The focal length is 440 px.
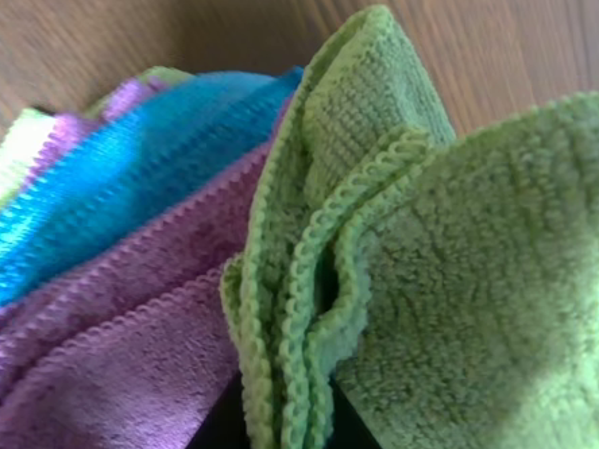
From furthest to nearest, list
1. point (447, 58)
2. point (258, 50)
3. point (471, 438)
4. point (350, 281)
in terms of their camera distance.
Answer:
point (447, 58)
point (258, 50)
point (471, 438)
point (350, 281)

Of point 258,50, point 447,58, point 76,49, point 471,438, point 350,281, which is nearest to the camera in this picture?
point 350,281

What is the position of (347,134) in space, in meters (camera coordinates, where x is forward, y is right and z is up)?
(0.091, 0.010, 0.018)

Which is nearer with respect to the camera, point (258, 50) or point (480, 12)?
point (258, 50)

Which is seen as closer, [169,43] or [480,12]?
[169,43]

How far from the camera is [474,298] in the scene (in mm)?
94

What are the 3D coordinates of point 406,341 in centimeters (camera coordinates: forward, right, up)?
(9.6, 2.3, -2.6)

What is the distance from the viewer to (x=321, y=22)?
0.709 ft

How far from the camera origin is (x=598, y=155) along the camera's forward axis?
0.271 feet

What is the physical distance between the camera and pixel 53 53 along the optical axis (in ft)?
0.505

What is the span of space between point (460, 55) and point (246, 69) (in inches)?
5.82

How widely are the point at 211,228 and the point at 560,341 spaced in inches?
3.21

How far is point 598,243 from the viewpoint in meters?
0.088

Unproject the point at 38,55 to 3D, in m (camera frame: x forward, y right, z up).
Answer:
(0.152, -0.093, 0.060)

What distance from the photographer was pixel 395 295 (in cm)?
9.3

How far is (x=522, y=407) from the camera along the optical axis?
0.101m

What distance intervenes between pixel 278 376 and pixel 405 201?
0.041 m

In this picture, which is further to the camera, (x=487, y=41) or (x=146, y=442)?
(x=487, y=41)

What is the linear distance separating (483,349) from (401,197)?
4.0 cm

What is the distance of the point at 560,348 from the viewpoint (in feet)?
0.320

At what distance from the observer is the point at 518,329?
0.096 m

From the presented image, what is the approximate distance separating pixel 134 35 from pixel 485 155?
0.472ft

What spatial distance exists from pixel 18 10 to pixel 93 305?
0.121m
